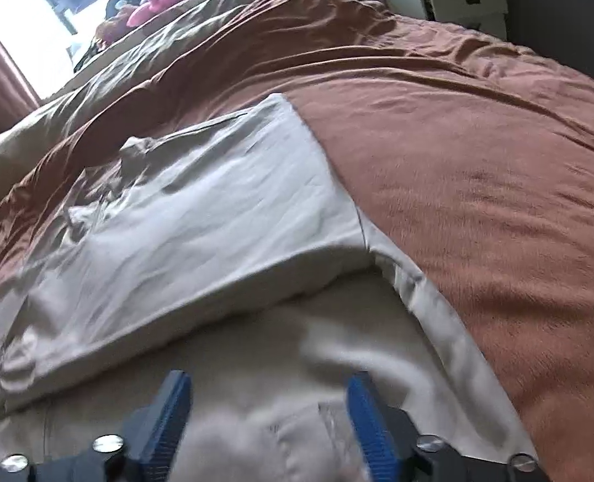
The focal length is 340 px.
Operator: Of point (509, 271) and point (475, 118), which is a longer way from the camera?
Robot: point (475, 118)
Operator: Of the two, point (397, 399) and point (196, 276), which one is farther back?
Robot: point (196, 276)
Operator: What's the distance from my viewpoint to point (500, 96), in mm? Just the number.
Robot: 332
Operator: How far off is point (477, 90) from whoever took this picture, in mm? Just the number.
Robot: 353
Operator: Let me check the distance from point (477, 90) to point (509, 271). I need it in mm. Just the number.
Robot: 267
